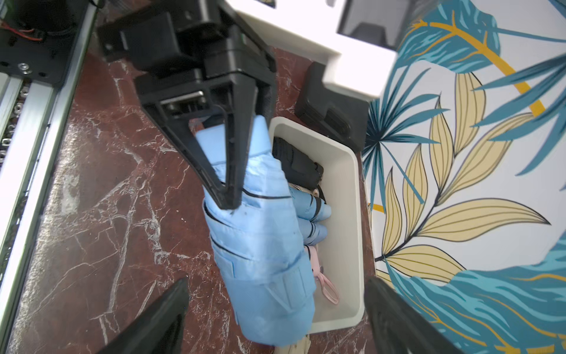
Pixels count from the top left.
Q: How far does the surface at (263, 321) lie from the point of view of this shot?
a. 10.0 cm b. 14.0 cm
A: b
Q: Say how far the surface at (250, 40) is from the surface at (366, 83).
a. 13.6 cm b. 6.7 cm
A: b
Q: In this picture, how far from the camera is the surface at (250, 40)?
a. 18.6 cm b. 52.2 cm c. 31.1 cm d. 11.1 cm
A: d
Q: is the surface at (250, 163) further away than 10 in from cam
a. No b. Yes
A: a
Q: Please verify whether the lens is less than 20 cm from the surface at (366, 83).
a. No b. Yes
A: b
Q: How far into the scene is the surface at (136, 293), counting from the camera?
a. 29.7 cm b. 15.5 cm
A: a
